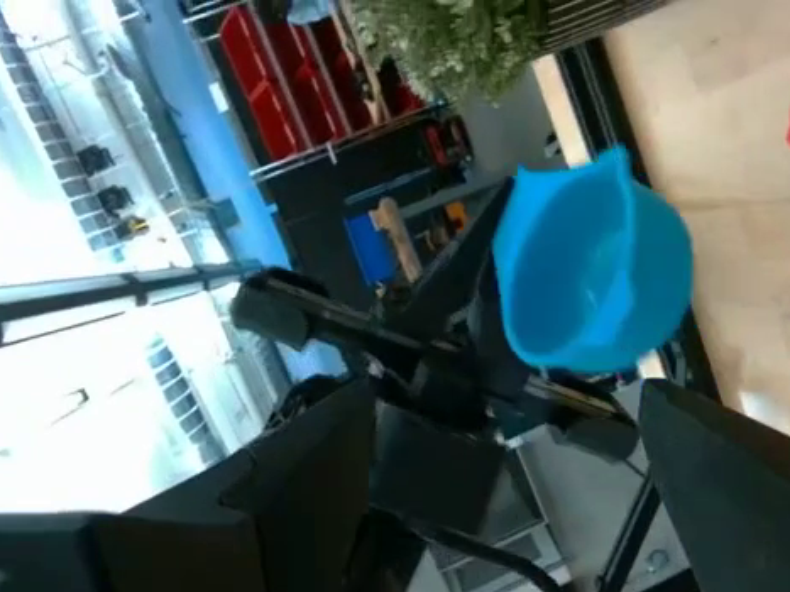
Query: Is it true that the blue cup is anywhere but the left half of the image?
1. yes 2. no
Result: 1. yes
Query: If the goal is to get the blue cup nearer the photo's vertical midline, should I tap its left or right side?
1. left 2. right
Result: 2. right
